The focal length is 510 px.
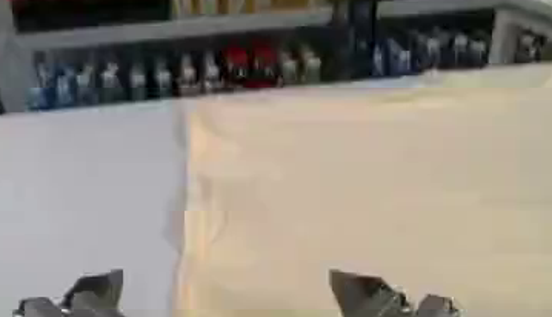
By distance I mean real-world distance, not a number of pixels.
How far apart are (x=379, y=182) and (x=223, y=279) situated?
18.9 centimetres

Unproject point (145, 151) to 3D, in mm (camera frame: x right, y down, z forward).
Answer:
(-141, -7, 532)

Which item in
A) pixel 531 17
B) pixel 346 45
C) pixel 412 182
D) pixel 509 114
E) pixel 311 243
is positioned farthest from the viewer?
pixel 346 45

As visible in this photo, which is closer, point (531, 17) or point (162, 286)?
point (162, 286)

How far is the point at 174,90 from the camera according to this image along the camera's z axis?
4.752ft

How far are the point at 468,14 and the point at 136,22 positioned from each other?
3.291 ft

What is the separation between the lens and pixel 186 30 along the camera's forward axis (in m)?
1.343

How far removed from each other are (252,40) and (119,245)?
4.095 feet

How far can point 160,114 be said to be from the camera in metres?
0.620

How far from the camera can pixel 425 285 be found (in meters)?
0.359

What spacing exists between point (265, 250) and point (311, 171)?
0.421 ft

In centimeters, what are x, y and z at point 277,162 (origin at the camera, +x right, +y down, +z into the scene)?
(0.0, 0.4, 51.2)

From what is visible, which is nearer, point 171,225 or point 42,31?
point 171,225

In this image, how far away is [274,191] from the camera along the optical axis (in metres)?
0.466

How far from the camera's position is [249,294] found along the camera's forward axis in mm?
346

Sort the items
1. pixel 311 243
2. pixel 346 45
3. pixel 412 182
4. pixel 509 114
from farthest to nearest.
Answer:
1. pixel 346 45
2. pixel 509 114
3. pixel 412 182
4. pixel 311 243

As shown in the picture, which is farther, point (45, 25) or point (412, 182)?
point (45, 25)

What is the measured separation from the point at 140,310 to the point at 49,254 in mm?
101

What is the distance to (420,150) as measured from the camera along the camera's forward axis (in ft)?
1.758

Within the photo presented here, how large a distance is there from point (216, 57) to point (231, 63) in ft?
0.337

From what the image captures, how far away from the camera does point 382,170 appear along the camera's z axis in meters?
0.501

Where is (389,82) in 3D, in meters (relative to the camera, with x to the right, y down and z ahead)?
(0.148, -0.101, 0.705)

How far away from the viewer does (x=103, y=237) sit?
39.8 centimetres
